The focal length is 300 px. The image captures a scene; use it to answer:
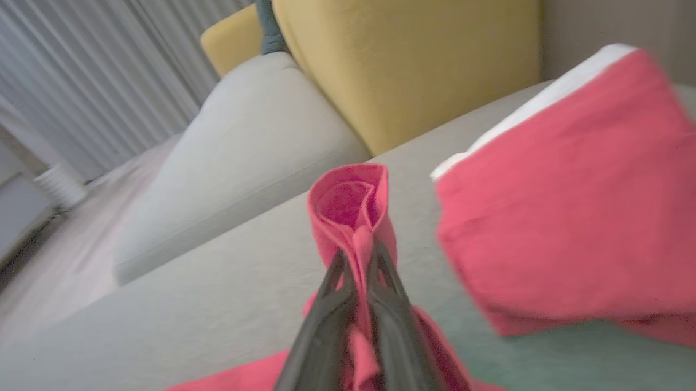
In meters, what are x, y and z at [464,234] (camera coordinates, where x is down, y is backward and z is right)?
(0.025, -0.188, 0.074)

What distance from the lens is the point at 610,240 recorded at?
13.6 centimetres

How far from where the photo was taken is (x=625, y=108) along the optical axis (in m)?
0.168

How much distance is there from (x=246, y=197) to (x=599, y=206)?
51.6 cm

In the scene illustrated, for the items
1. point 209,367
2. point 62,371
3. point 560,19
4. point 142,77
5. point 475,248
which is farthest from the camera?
point 142,77

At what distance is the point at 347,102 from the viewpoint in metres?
0.602

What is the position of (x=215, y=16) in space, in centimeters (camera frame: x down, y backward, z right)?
(-174.6, -315.7, -129.2)

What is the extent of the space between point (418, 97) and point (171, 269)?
421mm

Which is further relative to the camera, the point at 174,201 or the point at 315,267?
the point at 174,201

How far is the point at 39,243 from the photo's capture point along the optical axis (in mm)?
2414

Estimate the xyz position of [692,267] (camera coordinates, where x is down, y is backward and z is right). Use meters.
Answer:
(0.030, -0.113, 0.145)

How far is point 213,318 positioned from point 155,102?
12.528ft

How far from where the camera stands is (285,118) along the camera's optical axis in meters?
0.771

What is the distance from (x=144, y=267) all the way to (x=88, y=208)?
2.729 m

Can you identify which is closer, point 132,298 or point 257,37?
point 132,298

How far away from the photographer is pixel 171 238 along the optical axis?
22.03 inches

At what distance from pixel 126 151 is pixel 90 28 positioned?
1.204 metres

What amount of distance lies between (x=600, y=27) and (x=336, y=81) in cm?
41.4

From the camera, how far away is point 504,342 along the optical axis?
151 millimetres

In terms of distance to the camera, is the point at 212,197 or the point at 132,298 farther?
the point at 212,197

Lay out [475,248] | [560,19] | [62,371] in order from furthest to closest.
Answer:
1. [560,19]
2. [62,371]
3. [475,248]

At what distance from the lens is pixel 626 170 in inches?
5.96

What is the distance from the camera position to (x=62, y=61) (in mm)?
3027
